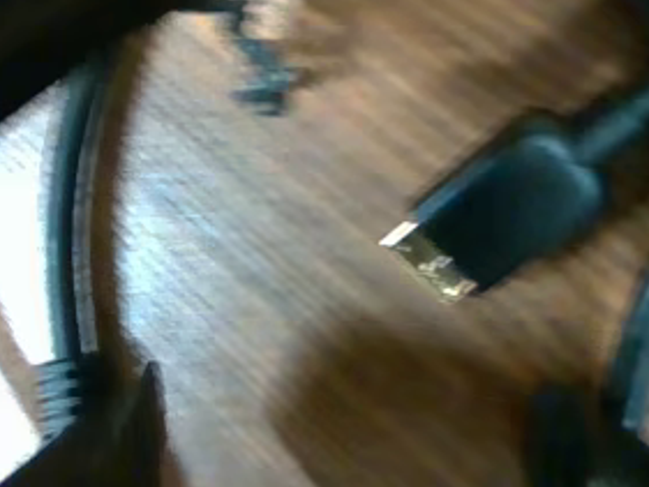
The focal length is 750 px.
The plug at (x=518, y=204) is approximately 14 millimetres in width.
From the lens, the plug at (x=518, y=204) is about 92 millimetres away.
